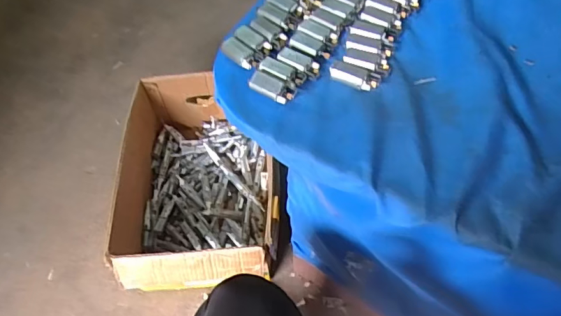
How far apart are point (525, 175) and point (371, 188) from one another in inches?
4.93

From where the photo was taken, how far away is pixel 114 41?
53.69 inches

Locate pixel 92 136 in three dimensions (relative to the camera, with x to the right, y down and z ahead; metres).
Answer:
(-0.481, -0.056, 1.175)

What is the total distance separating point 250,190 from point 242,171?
0.166 feet

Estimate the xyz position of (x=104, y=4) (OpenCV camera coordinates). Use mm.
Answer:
(-562, -491, 1463)

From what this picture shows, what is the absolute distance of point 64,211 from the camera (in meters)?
1.091

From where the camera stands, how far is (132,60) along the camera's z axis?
132.4 cm

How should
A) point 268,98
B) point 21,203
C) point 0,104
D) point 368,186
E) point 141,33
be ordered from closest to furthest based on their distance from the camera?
point 368,186
point 268,98
point 21,203
point 0,104
point 141,33

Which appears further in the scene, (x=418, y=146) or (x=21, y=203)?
(x=21, y=203)

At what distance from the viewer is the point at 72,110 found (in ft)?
3.999

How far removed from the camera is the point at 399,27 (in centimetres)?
47.7

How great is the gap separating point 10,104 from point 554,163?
1.273 meters

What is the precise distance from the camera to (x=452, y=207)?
37.0cm

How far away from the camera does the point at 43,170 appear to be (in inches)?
44.54

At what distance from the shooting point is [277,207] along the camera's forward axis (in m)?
0.864

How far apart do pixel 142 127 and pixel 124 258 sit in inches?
13.23

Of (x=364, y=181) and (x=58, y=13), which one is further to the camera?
(x=58, y=13)

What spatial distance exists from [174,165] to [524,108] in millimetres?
844

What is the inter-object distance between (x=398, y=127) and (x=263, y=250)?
1.565ft

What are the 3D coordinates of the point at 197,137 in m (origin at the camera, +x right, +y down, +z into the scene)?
(-0.207, -0.052, 1.151)

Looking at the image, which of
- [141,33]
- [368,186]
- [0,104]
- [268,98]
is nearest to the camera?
[368,186]

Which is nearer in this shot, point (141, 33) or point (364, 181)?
point (364, 181)

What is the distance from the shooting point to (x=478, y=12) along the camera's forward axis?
0.489 meters
